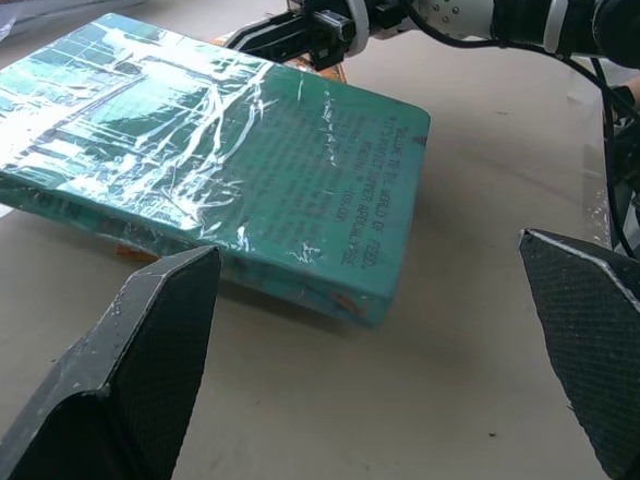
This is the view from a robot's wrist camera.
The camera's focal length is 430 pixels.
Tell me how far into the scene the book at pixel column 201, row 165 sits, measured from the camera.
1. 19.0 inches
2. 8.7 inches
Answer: 2.
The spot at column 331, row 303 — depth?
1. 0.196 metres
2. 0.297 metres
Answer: 1.
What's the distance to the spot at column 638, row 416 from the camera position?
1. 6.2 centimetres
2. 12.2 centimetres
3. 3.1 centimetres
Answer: 1.
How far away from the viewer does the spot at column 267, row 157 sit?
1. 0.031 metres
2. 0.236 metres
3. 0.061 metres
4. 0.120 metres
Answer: 2.
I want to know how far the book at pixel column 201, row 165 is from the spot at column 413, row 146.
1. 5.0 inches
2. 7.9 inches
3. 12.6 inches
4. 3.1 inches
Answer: 1.
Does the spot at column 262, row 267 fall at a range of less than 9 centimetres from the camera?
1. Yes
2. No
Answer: 2.
